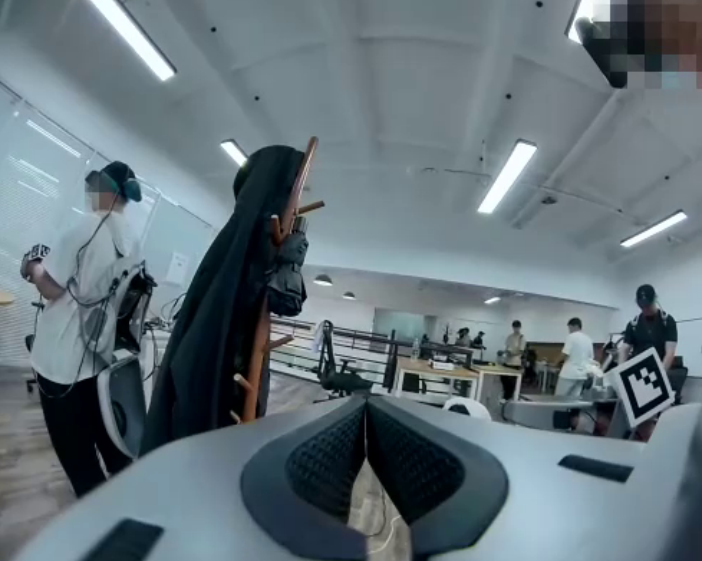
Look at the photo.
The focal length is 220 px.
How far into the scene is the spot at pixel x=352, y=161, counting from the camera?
11.5ft
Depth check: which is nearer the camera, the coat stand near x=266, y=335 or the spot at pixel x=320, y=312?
the coat stand near x=266, y=335
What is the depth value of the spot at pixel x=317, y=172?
12.6ft
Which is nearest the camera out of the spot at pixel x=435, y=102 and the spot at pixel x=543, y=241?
the spot at pixel x=435, y=102
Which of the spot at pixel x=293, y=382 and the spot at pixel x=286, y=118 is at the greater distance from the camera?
the spot at pixel x=293, y=382
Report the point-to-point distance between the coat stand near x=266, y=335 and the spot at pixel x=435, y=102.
10.1ft
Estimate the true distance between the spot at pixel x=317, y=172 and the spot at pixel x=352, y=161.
2.4ft
